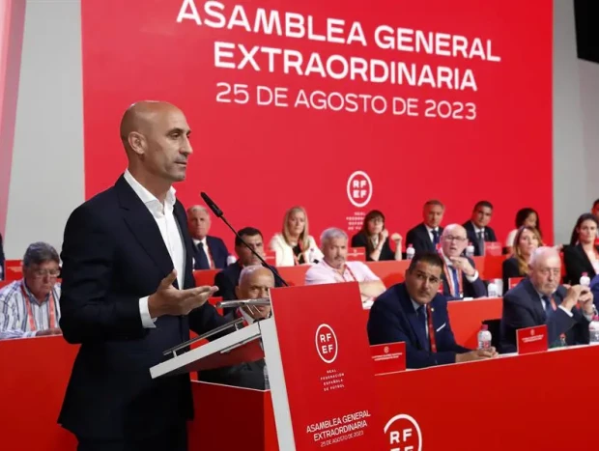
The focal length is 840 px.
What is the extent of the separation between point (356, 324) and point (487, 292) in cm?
472

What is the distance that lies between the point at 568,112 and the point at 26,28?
7.28 meters

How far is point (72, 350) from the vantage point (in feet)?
11.1

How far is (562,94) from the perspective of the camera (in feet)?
37.4

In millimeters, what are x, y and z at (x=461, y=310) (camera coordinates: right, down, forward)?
(949, 499, 4953)

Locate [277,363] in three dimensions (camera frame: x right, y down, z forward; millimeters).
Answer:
(-47, 301, 1839)

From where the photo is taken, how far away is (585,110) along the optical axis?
38.4 feet

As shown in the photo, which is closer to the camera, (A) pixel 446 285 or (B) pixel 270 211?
(A) pixel 446 285

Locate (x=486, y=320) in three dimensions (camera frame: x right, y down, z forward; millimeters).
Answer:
(1106, 560, 4996)

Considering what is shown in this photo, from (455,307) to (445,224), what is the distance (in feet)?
16.6

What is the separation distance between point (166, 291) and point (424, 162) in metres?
8.28

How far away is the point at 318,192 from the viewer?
29.8ft

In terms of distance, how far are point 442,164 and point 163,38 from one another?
373 cm

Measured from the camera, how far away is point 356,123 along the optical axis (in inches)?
368

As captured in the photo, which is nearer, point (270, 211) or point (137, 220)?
point (137, 220)

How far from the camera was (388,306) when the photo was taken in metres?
4.07

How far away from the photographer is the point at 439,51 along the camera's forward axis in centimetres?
988

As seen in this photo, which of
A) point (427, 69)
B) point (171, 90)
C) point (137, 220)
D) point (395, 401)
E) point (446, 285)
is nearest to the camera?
point (137, 220)

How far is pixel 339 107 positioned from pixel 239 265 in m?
3.79

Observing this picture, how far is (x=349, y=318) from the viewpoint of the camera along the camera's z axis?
2.10 metres

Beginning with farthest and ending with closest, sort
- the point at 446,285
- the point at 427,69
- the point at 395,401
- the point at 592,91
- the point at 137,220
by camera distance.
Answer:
1. the point at 592,91
2. the point at 427,69
3. the point at 446,285
4. the point at 395,401
5. the point at 137,220

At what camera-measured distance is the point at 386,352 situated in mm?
2824

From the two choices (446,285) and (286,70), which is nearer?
(446,285)
